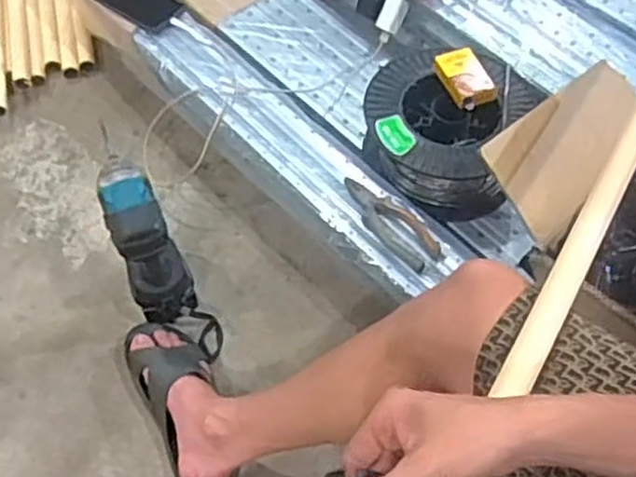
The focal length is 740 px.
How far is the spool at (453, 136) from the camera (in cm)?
108.2
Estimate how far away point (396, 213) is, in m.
0.965
